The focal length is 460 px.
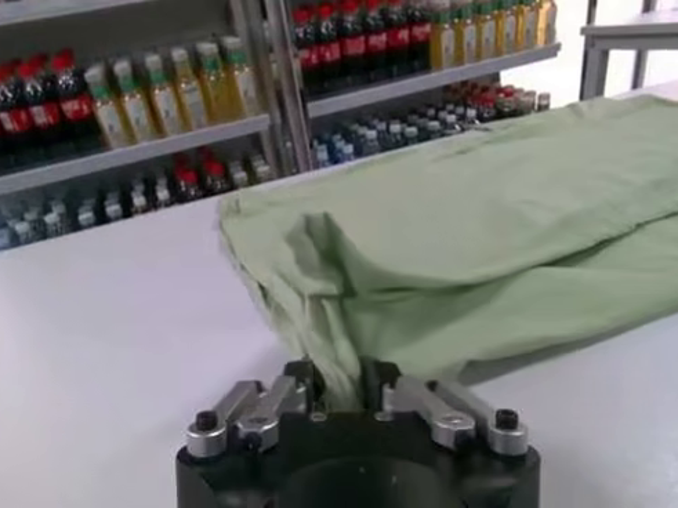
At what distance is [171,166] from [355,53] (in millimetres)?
649

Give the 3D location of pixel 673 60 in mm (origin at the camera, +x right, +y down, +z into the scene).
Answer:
(1702, -988, 2422)

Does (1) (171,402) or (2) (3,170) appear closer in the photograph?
(1) (171,402)

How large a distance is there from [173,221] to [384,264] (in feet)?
0.796

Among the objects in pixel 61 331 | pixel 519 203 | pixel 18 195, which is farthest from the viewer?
pixel 18 195

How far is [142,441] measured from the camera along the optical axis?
21.9 cm

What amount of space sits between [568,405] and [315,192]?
12.68 inches

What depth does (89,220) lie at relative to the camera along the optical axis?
1191 mm

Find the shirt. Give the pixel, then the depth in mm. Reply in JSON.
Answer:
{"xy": [521, 235], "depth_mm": 340}

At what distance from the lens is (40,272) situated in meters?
0.394

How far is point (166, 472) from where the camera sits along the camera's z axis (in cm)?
20.2

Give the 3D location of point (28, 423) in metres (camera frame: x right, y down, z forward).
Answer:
(-0.171, 0.093, 0.238)

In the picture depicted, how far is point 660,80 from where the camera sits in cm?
247.9

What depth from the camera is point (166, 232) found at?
43.5cm

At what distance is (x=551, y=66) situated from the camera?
2180 mm

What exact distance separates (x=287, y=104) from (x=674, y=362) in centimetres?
107.1

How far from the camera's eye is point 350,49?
128.6 cm

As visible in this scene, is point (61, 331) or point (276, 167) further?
point (276, 167)

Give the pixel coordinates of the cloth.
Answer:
[340,363]
